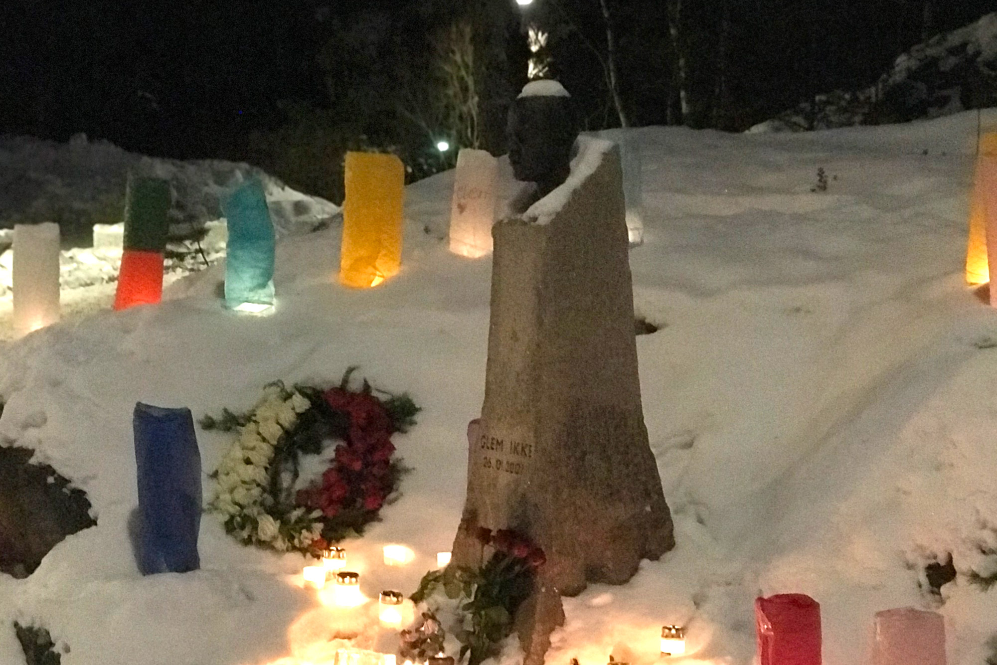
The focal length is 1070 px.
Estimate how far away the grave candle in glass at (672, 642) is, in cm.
409.0
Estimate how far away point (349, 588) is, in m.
4.59
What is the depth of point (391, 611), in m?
4.43
